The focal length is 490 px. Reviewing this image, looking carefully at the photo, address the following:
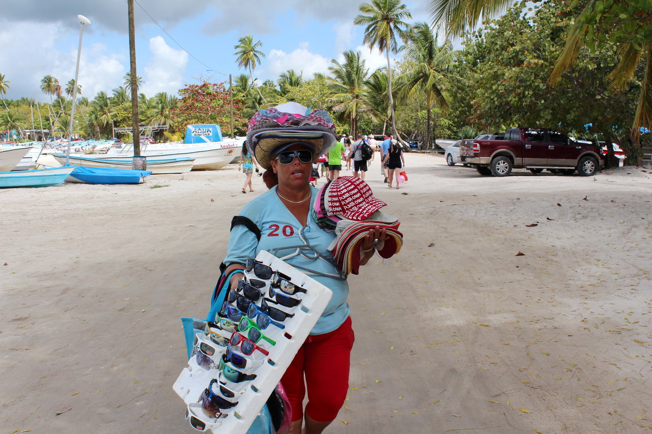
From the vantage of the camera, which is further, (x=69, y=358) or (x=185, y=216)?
(x=185, y=216)

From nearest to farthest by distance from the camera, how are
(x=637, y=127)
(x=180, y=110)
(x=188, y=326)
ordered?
(x=188, y=326) < (x=637, y=127) < (x=180, y=110)

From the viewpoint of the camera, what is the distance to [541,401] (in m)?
3.32

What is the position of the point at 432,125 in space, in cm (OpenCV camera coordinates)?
(1116, -957, 5128)

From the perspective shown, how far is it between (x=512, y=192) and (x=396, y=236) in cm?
1206

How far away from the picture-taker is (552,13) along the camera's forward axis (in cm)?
1805

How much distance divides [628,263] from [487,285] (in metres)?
2.22

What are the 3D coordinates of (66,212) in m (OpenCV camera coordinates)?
(-6.31, -0.10, 11.91)

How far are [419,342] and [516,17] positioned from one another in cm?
1872

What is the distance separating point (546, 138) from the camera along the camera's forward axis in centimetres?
1877

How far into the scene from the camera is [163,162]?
2430cm

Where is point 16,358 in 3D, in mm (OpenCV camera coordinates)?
(-2526, 1160, 4004)

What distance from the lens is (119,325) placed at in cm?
471

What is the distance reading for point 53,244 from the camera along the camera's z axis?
27.5 feet

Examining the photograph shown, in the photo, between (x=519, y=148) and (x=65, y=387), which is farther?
(x=519, y=148)

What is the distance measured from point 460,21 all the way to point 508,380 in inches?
289

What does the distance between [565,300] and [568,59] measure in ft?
19.2

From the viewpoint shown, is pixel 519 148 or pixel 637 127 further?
pixel 519 148

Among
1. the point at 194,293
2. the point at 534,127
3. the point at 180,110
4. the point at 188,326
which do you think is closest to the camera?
the point at 188,326

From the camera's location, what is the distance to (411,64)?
46.2 meters

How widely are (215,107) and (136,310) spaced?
38534 millimetres

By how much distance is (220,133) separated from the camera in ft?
94.8

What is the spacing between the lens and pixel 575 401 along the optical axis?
3297 millimetres
